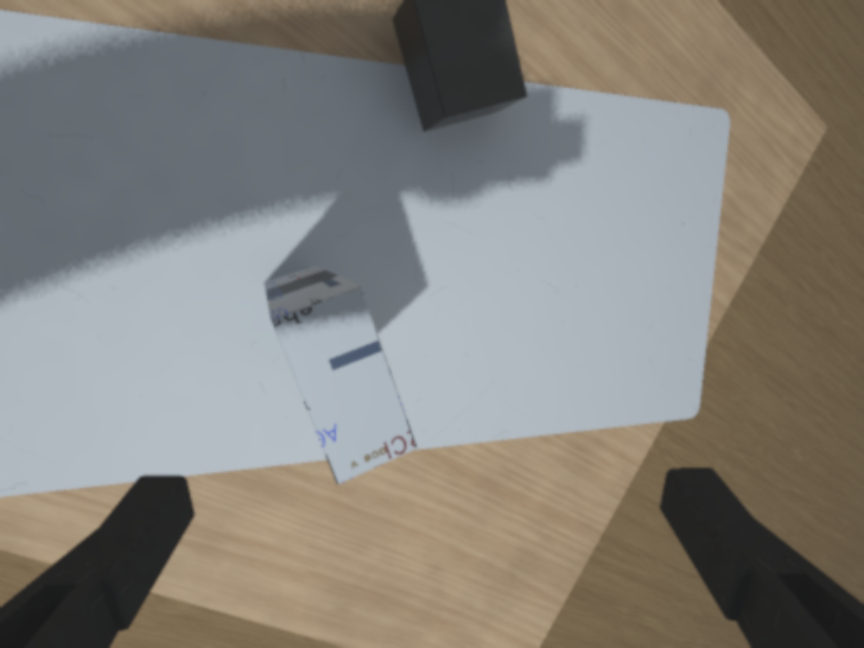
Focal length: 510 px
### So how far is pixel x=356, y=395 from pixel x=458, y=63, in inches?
9.2

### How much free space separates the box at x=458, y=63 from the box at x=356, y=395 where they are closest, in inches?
4.9

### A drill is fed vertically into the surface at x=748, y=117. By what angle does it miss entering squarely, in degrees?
0

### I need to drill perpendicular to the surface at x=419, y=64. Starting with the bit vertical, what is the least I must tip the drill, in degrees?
90

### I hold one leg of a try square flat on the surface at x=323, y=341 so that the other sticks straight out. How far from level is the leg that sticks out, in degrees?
90

